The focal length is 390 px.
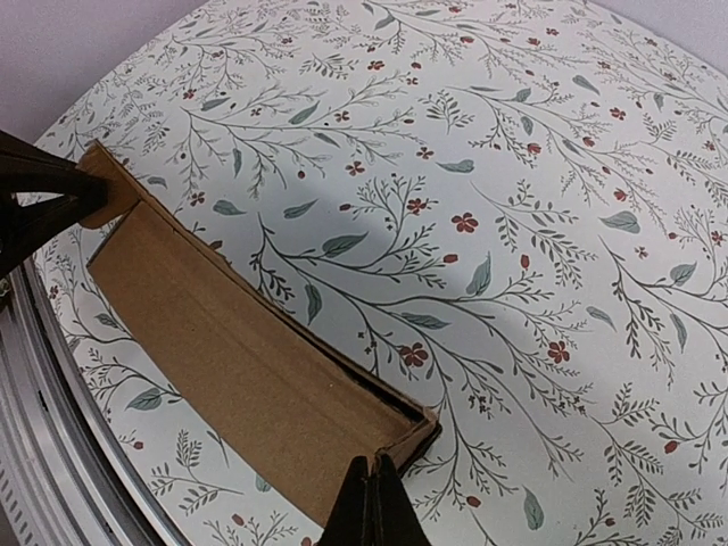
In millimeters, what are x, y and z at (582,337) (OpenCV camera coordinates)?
(134, 41, 211)

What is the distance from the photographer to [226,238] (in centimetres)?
27.6

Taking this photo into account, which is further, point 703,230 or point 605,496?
point 703,230

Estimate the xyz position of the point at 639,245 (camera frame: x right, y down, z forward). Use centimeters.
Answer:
(19.6, -1.8, 23.0)

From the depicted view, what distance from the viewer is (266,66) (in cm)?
36.9

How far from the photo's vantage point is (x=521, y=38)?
344 millimetres

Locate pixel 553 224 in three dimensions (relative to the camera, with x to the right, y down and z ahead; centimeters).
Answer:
(13.0, -3.2, 24.6)

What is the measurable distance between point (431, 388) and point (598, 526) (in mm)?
135

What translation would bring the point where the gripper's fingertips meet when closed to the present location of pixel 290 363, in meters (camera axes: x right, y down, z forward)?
(-0.027, -0.020, 0.038)

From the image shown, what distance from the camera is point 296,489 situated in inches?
4.58

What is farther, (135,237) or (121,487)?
(121,487)

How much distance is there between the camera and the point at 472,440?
0.643 feet

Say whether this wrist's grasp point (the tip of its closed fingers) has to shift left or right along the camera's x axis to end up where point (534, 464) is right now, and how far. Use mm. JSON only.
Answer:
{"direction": "right", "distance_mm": 93}

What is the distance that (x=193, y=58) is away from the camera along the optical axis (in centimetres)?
40.9

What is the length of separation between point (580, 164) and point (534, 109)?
0.221 feet

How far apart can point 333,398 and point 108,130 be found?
442 mm

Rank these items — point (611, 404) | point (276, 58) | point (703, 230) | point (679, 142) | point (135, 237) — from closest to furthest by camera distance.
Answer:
point (135, 237), point (611, 404), point (703, 230), point (679, 142), point (276, 58)

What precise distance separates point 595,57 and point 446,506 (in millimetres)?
434

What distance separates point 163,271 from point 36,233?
7.2 centimetres

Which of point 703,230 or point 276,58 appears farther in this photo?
point 276,58

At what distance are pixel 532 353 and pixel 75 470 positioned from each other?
1.096 feet

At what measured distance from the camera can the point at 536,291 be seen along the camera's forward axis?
22.8 cm

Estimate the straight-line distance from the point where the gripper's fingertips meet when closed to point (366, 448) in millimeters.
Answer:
23

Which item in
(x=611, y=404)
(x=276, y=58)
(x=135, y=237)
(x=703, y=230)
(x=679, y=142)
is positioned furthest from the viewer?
(x=276, y=58)

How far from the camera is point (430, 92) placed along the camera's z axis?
0.316m

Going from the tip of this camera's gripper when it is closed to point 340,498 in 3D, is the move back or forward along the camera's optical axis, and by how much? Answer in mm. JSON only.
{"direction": "back", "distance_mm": 22}

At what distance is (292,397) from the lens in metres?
0.127
